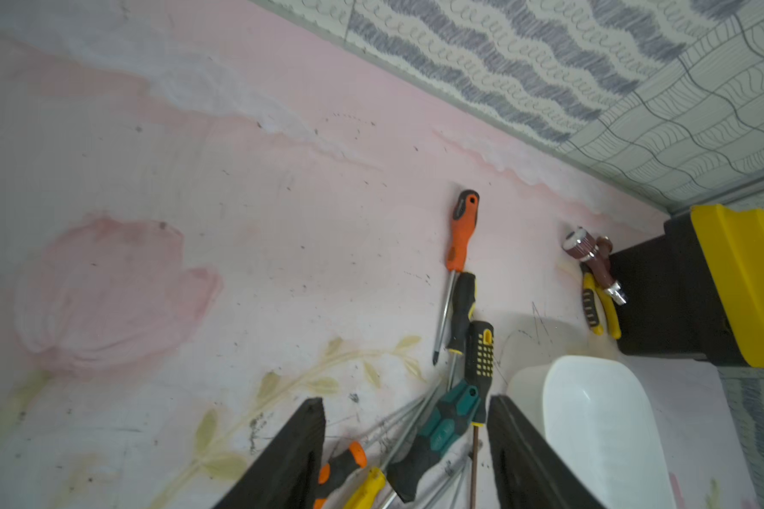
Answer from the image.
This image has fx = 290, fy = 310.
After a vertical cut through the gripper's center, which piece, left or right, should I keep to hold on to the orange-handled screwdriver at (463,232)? Right.
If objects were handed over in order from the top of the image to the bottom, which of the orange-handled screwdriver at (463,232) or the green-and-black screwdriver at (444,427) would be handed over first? The orange-handled screwdriver.
